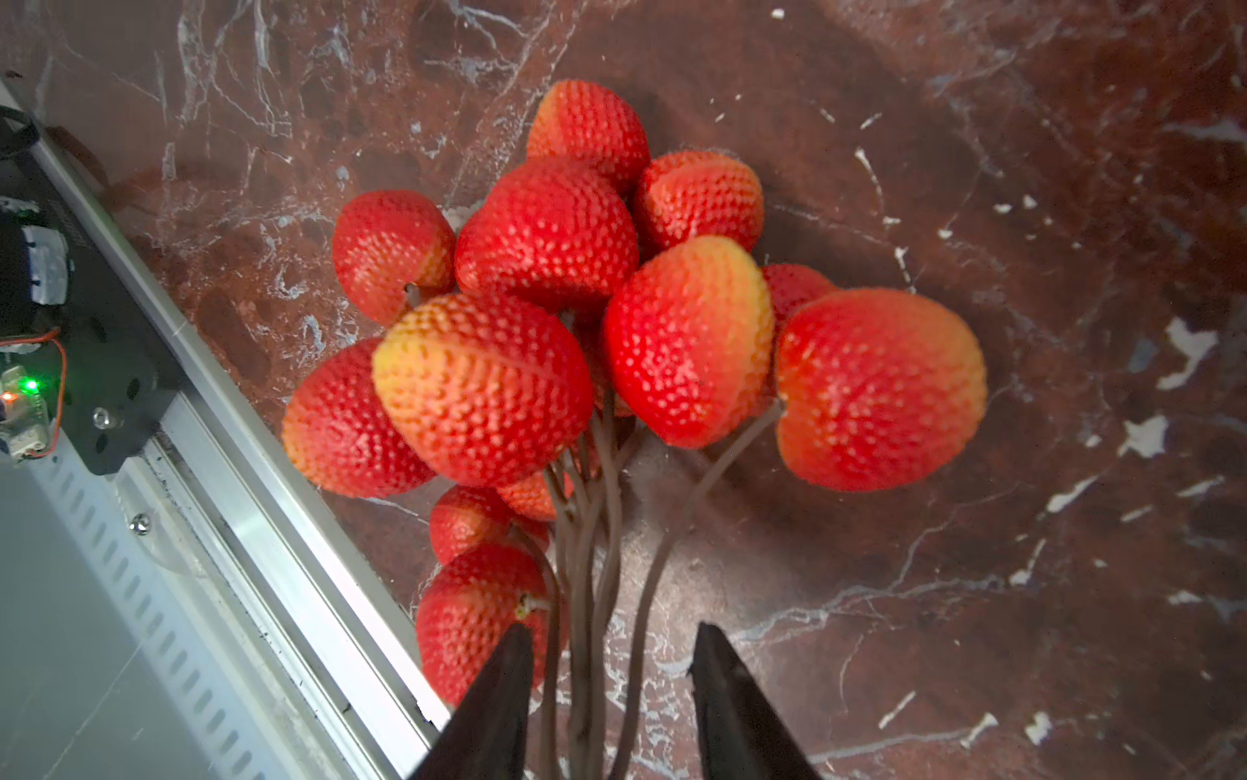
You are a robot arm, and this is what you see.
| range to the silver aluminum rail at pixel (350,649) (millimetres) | 189 |
